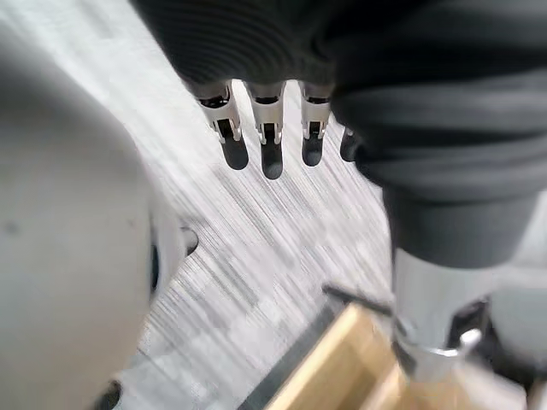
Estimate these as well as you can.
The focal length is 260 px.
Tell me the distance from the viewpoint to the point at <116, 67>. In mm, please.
501 mm
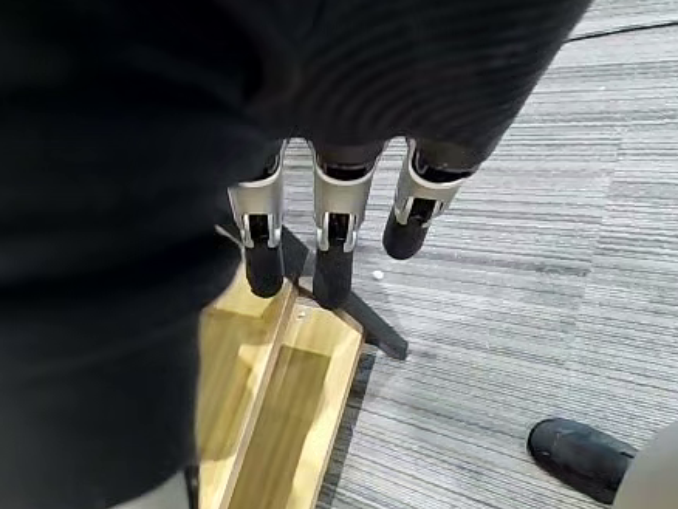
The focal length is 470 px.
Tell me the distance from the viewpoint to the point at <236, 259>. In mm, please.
61 mm
